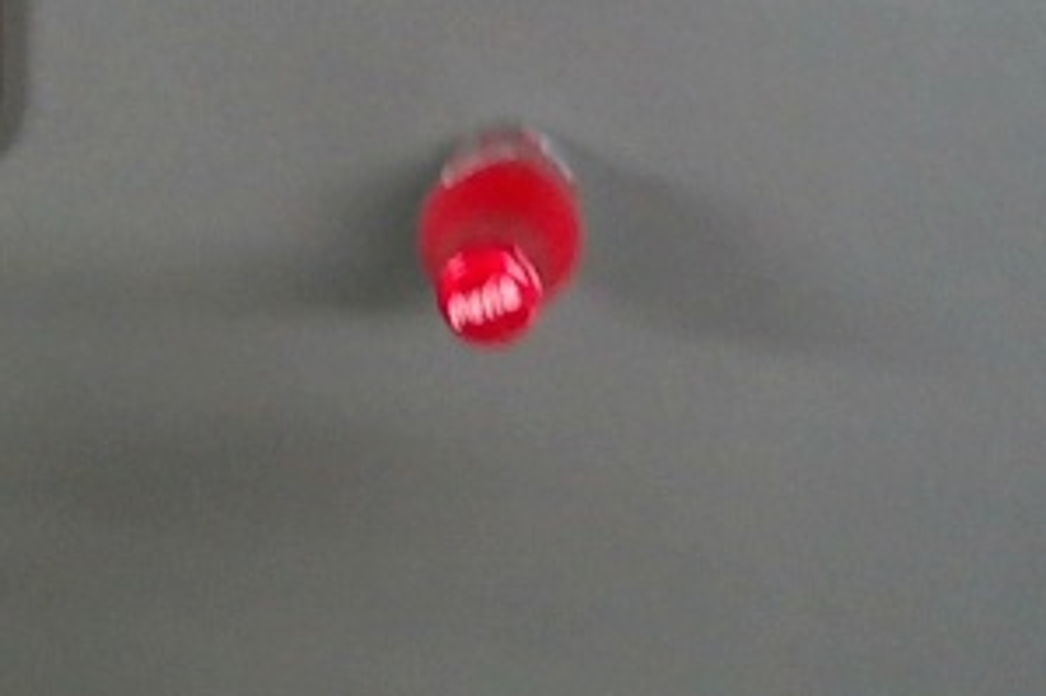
Imagine sliding the red cap at (488, 288) to where the bottle at (502, 222) is: how far left/right, up/down and forward/back does it go, by the camera's axes? Answer: 0.4 centimeters to the right, 1.8 centimeters up, 2.5 centimeters forward.
Quick one: the red cap at (488, 288) wider than 1 centimeter? Answer: Yes.
